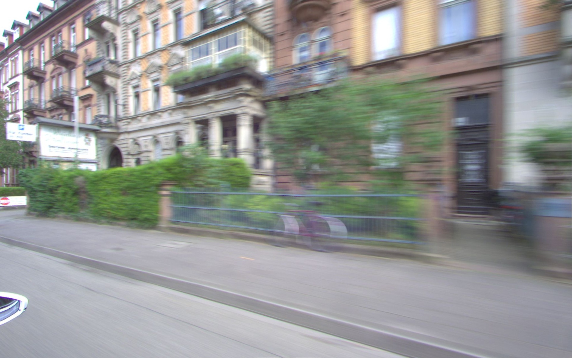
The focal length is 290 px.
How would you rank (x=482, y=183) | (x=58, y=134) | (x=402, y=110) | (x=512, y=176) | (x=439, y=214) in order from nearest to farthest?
1. (x=439, y=214)
2. (x=402, y=110)
3. (x=512, y=176)
4. (x=482, y=183)
5. (x=58, y=134)

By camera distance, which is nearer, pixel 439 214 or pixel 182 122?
pixel 439 214

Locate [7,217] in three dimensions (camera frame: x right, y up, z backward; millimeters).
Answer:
(-13190, -1491, -13814)

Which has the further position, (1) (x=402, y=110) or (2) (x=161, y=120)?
(2) (x=161, y=120)

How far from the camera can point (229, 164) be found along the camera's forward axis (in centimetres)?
1112

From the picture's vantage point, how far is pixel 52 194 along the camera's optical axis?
43.3 feet

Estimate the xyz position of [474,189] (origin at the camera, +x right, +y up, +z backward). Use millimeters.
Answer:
(6426, -169, -9985)

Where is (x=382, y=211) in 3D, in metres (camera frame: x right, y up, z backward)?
(2.17, -0.58, -6.61)

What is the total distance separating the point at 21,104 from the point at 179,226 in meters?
35.7

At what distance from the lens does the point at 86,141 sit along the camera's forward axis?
53.5 ft

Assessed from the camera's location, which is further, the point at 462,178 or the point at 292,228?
the point at 462,178

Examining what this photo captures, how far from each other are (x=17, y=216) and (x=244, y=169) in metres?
11.5

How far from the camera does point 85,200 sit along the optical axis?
39.2ft

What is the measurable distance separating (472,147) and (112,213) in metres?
12.7

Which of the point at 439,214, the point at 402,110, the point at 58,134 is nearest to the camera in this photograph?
the point at 439,214

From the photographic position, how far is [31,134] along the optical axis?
561 inches

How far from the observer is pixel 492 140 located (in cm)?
967

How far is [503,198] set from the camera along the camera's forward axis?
7.30 meters

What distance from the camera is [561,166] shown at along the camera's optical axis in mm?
4139

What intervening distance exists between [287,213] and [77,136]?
11.7m

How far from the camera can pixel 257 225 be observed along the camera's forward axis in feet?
28.6

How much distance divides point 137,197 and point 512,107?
1222 centimetres

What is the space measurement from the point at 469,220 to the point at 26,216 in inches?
747
